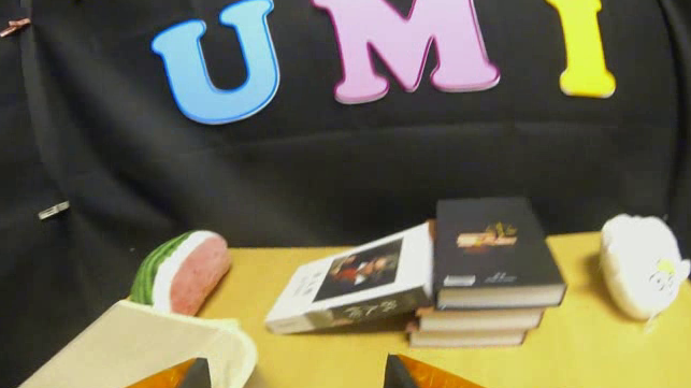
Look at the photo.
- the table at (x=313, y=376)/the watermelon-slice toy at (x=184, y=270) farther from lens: The watermelon-slice toy
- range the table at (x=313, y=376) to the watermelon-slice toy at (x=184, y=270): 33.2 cm
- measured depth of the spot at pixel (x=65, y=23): 74.0 cm
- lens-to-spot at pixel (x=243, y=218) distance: 91.4 cm
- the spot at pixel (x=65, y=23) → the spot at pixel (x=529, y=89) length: 136.5 cm
